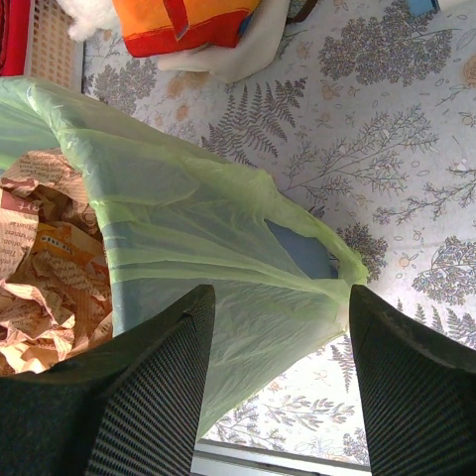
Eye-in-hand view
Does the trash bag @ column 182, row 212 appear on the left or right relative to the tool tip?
Compared with the jaws, the trash bag @ column 182, row 212 is off to the left.
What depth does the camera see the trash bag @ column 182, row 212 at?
The estimated depth of the trash bag @ column 182, row 212 from the camera is 18.6 centimetres.
